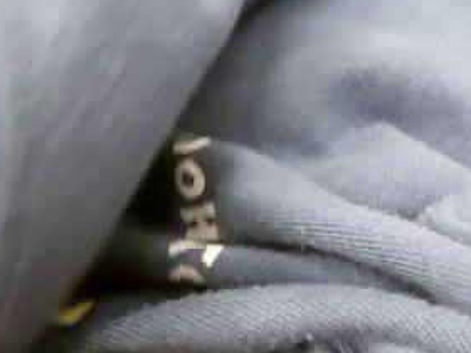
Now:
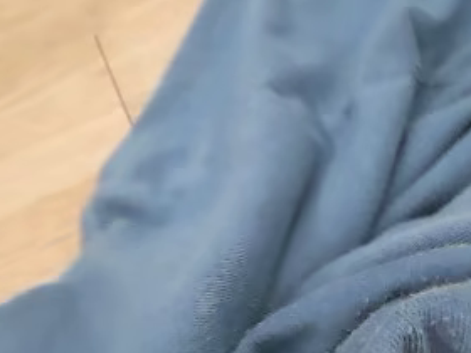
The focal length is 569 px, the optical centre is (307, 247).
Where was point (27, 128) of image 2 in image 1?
out of view
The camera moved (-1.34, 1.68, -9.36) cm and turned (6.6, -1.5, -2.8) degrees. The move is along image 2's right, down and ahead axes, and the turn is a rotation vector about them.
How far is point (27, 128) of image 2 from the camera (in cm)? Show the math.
In image 1: out of view, so can't triangulate
Depth by eye ≈ 25.5 cm
